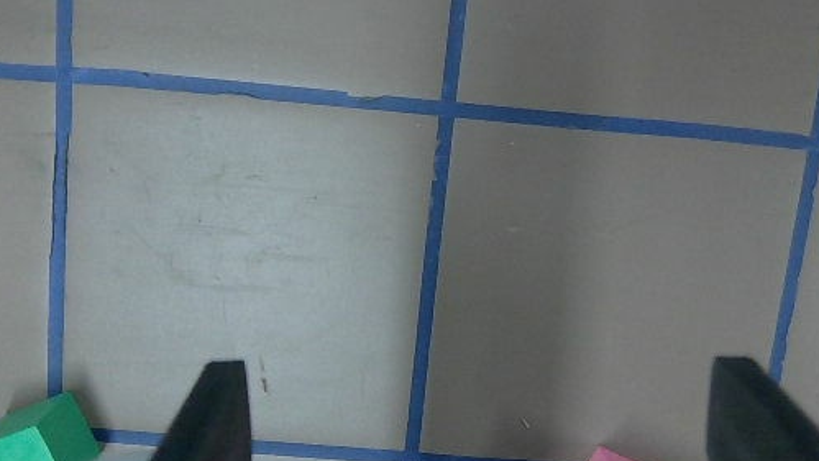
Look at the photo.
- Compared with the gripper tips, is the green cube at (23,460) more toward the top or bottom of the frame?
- bottom
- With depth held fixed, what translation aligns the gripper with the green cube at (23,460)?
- left 10.0 inches, down 7.1 inches
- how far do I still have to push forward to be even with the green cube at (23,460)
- 10.2 inches
